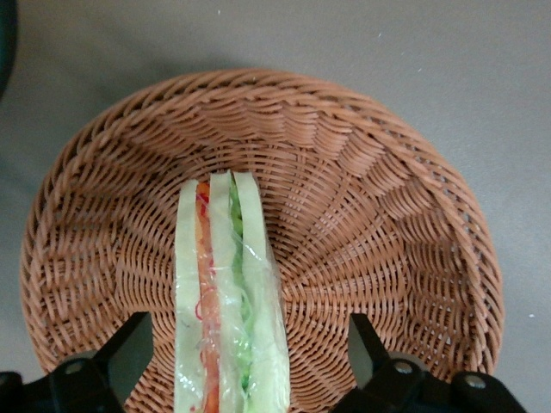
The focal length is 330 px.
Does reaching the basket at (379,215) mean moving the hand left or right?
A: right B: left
A
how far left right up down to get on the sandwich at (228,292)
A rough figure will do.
12 mm to the left, then 11 mm up.
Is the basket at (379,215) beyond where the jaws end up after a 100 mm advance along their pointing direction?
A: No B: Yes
A
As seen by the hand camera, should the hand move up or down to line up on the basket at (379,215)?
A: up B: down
A
